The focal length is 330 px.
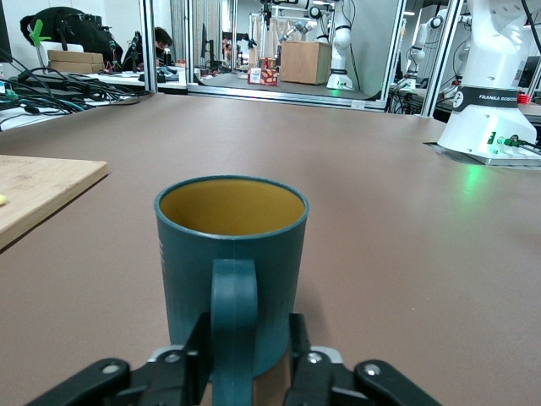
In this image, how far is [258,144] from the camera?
707mm

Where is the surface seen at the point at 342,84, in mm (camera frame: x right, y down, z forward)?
(545, -958, 2557)

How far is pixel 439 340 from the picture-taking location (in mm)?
222

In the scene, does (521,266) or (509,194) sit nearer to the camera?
(521,266)

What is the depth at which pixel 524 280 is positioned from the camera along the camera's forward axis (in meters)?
0.30

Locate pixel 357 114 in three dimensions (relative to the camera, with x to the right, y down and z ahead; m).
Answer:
(0.332, -0.363, 1.292)

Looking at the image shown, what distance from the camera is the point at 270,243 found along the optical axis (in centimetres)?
14.3

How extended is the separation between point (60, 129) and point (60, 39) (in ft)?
7.23

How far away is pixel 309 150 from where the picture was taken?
27.37 inches

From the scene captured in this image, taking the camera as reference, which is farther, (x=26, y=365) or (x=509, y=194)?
(x=509, y=194)

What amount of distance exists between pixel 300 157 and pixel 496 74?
46.1 cm

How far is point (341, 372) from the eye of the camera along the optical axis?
115mm

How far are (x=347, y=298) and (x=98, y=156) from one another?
474 millimetres

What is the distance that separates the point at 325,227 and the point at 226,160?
27.5cm

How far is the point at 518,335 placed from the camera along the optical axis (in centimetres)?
23.2

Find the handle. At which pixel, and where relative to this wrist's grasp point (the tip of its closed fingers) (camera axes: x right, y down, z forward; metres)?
[233, 314], offset (-0.005, -0.021, -0.040)

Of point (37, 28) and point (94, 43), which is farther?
point (94, 43)

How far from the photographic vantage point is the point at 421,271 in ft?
0.98
